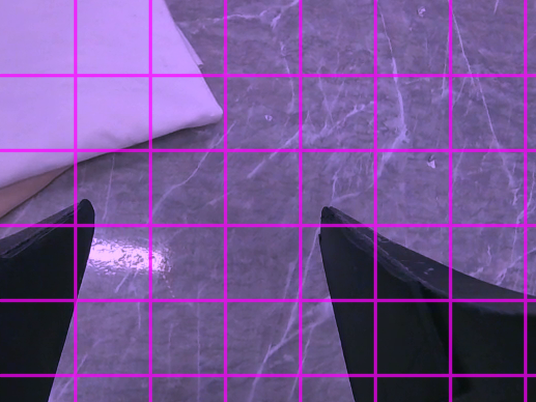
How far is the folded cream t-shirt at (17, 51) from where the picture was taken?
about 12.5 inches

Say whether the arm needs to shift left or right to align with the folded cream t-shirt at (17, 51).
left

